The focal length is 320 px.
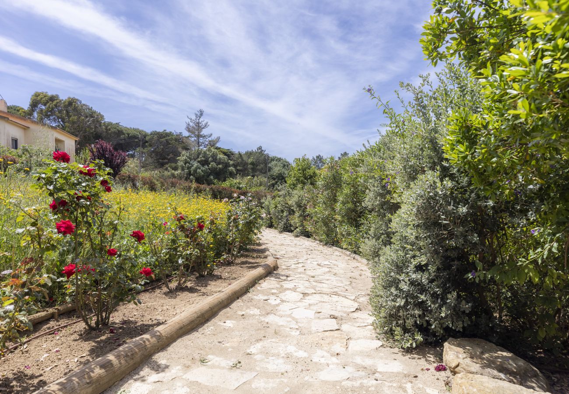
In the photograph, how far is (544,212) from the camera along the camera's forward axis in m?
2.37

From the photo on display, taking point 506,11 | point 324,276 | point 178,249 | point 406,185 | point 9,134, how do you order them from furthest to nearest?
1. point 9,134
2. point 324,276
3. point 178,249
4. point 406,185
5. point 506,11

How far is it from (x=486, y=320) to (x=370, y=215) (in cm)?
428

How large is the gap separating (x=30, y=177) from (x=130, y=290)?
4.45 m

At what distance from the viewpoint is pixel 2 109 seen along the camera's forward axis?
24.6 m

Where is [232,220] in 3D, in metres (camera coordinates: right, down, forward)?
(-1.07, 0.49, 6.53)

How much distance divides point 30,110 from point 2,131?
2521cm

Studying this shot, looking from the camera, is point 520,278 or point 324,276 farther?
point 324,276

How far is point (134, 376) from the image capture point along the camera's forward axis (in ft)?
8.36

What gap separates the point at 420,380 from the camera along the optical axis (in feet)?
8.42

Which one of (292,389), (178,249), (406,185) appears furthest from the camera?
(178,249)

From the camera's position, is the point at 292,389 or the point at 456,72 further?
the point at 456,72

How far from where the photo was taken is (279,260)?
24.7ft

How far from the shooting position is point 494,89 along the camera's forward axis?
1.82 m

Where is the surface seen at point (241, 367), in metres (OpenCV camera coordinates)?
(-0.37, 1.48, 2.76)

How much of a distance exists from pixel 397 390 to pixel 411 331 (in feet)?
2.86

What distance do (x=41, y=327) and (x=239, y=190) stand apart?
2014 cm

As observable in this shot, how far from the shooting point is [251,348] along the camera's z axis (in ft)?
10.3

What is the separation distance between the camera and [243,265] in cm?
637

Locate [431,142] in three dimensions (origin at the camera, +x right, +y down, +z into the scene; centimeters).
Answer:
(151, -56, 326)

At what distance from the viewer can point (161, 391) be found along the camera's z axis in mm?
2355

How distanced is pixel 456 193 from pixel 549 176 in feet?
2.20

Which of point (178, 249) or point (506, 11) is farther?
point (178, 249)
